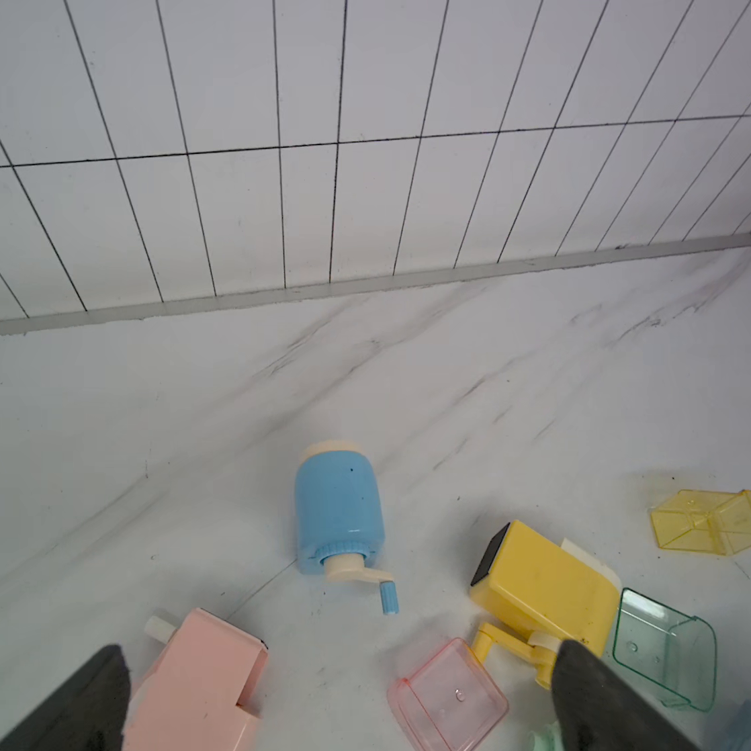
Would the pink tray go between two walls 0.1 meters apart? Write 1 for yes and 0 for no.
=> 1
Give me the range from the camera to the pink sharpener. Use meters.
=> ~0.245 meters
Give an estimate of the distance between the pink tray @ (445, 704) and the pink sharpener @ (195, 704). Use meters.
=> ~0.146 meters
